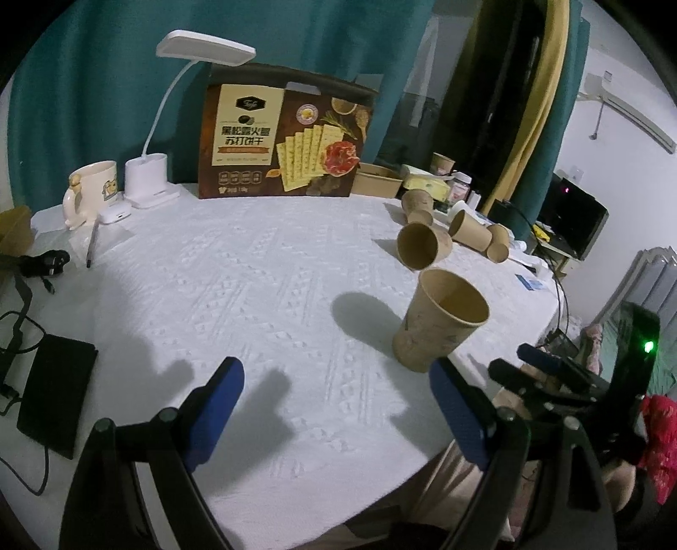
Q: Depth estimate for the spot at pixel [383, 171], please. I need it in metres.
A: 0.670 metres
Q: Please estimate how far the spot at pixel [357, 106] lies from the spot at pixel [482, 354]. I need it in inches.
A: 19.1 inches
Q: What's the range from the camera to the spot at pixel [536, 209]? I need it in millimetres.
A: 915 millimetres
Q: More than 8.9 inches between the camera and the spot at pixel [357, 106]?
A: yes
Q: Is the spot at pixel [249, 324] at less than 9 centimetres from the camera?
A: no
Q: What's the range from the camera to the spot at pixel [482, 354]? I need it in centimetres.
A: 28.0 centimetres
